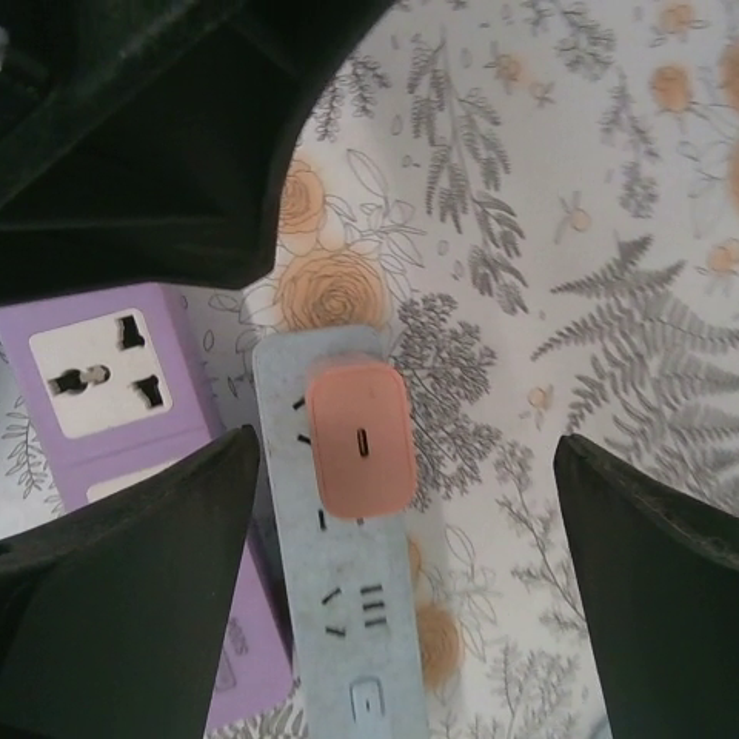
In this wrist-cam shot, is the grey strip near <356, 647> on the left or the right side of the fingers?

left

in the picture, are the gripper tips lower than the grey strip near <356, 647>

no

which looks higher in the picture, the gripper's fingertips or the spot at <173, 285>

the spot at <173, 285>

